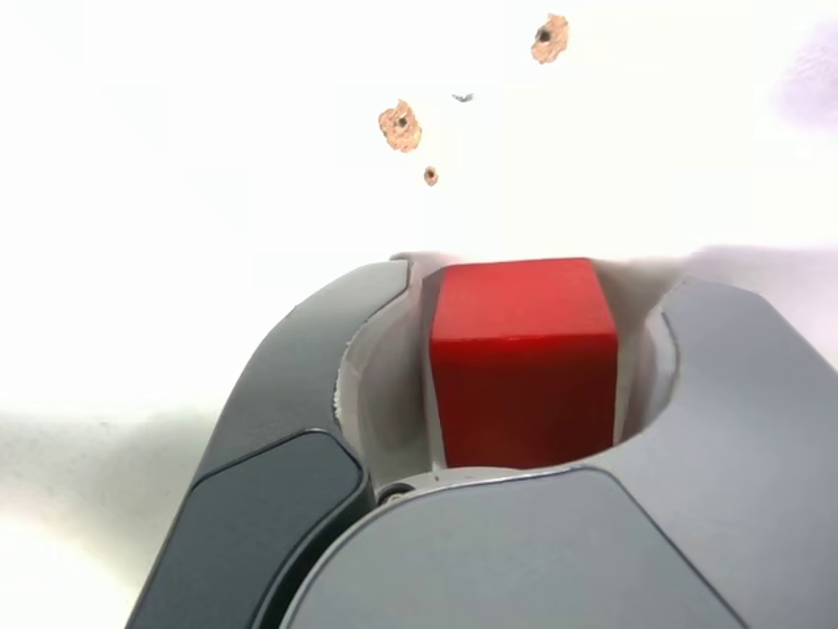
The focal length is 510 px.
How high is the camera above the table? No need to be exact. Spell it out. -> thirteen centimetres
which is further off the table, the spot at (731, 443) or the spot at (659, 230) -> the spot at (731, 443)
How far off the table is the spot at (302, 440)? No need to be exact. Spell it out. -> eight centimetres
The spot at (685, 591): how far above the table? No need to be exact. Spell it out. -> ten centimetres
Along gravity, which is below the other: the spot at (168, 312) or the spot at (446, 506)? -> the spot at (168, 312)
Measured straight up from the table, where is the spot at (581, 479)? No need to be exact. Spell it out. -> eight centimetres
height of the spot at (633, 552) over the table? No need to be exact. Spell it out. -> nine centimetres
